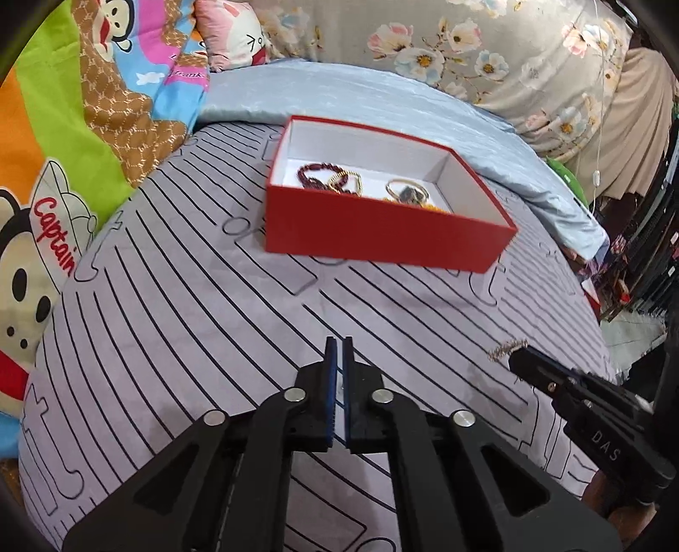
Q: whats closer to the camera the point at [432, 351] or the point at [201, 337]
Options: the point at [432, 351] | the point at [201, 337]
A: the point at [201, 337]
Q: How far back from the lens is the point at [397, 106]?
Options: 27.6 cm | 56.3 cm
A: 56.3 cm
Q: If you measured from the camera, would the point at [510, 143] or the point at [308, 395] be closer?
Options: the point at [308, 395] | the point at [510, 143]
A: the point at [308, 395]
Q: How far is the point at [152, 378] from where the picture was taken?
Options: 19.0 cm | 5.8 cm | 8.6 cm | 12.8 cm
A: 12.8 cm
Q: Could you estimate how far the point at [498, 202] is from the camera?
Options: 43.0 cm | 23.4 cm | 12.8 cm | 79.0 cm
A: 23.4 cm
